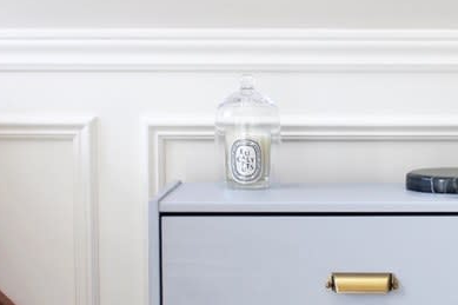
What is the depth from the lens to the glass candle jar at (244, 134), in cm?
213.9
